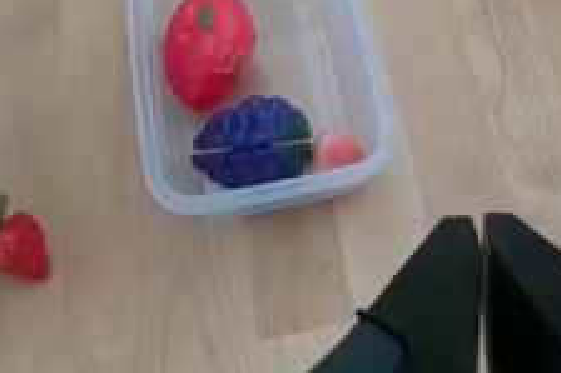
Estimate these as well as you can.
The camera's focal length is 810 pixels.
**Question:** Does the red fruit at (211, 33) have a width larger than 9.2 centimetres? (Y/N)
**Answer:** N

